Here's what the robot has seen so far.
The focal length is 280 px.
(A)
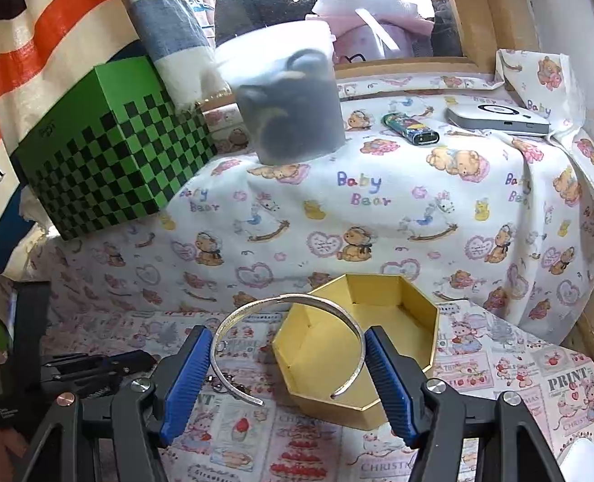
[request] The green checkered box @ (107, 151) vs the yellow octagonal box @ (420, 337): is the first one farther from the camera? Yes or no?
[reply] no
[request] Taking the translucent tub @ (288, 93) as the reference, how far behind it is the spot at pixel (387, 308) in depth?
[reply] 6.5cm
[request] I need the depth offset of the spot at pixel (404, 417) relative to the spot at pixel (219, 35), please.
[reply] -34.3cm
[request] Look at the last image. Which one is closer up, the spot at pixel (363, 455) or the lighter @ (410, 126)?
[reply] the spot at pixel (363, 455)
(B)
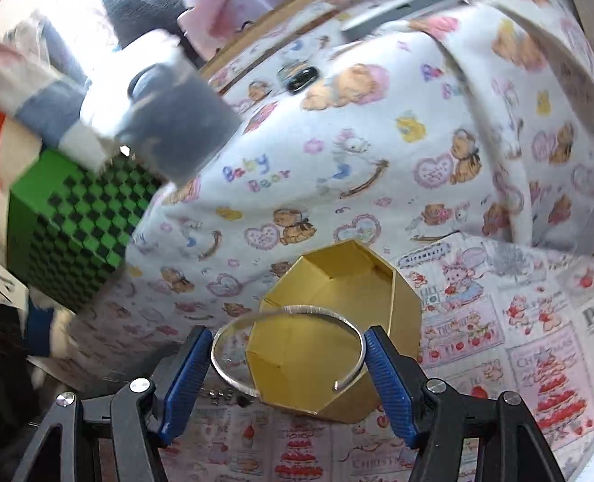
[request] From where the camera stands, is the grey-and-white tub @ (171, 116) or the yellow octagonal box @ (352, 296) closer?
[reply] the grey-and-white tub
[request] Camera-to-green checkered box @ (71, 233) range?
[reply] 18.0cm
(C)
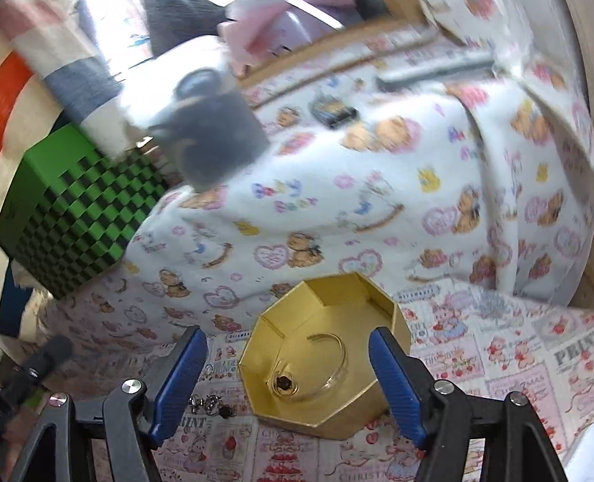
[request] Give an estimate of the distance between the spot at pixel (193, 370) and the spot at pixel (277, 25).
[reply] 36.0cm
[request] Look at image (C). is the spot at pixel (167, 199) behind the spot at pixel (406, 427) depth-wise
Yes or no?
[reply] yes
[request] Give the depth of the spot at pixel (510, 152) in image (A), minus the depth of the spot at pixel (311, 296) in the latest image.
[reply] -9.1cm
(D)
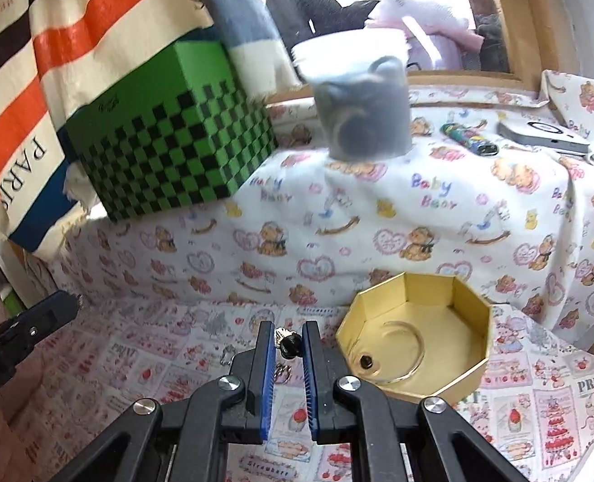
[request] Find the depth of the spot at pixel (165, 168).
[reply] 21.1cm
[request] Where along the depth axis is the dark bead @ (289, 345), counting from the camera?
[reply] 11.7cm
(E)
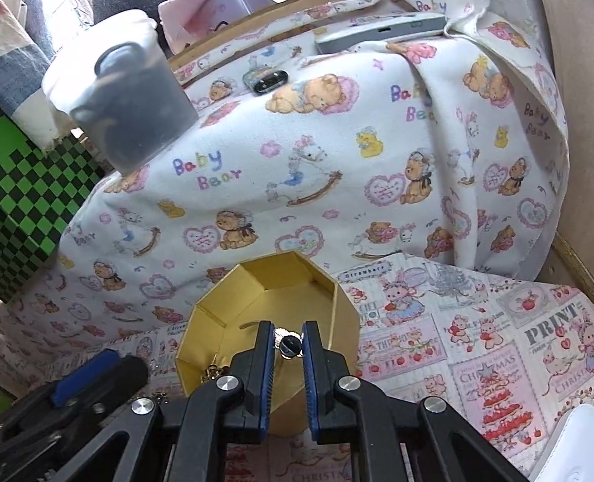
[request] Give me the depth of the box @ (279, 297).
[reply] 22.2cm
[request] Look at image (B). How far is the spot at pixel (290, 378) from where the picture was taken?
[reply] 19.9cm
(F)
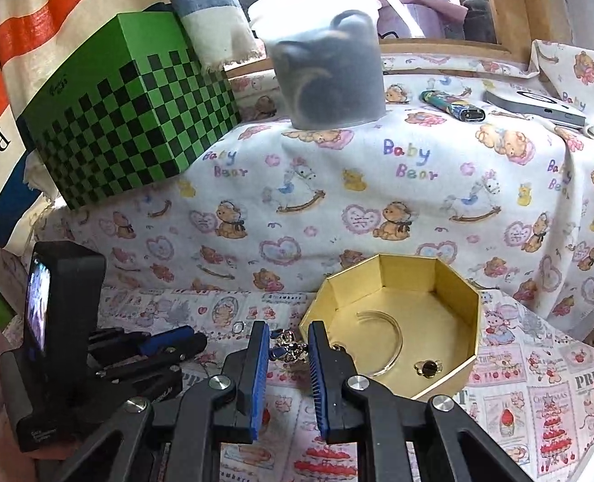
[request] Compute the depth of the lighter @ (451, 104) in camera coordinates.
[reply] 16.5cm
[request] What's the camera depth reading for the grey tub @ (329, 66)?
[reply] 15.5cm
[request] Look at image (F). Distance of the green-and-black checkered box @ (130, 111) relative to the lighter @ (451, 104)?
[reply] 22.9cm
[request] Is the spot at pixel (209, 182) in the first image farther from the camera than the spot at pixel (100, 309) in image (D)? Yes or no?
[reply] no
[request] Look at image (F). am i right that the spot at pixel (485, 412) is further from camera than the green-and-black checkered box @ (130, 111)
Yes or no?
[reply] no
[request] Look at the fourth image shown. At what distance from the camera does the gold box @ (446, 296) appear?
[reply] 23.0cm
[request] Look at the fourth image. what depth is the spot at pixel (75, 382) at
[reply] 24.1cm
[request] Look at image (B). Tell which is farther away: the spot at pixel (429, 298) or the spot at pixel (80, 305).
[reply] the spot at pixel (80, 305)
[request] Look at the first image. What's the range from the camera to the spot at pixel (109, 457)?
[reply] 15.0cm
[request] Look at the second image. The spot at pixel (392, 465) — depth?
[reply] 11.1cm
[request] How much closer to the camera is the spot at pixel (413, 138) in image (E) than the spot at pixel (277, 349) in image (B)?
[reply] 6.5cm
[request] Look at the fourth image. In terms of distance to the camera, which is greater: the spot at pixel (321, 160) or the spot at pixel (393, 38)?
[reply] the spot at pixel (321, 160)
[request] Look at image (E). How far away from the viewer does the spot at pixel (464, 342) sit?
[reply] 14.8cm
